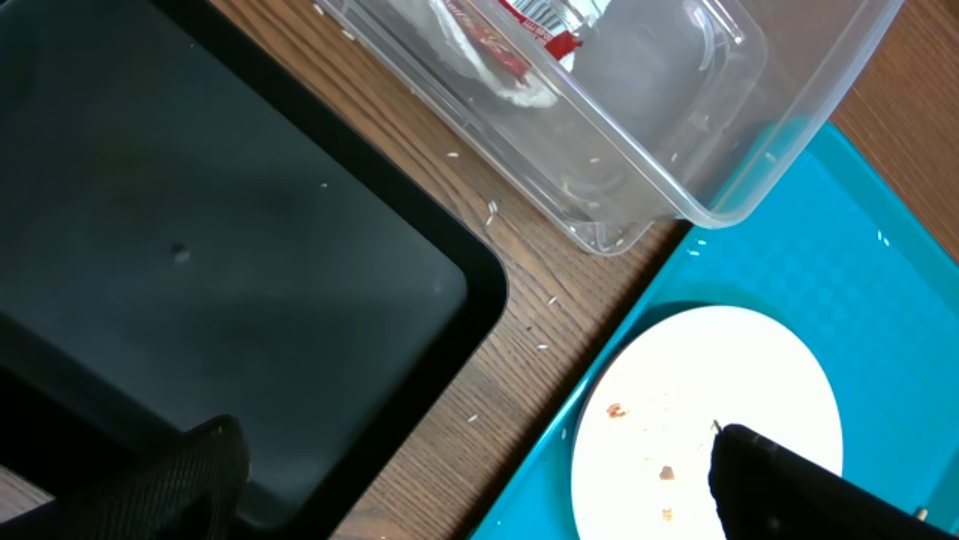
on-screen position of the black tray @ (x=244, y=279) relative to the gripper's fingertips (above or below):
above
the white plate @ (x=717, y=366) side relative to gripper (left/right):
right
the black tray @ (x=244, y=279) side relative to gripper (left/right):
left
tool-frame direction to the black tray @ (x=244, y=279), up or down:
down
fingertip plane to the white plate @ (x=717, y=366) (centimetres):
17.6
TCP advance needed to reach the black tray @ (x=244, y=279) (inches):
5.6
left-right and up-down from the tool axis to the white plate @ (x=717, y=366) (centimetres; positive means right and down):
14.8, 11.5
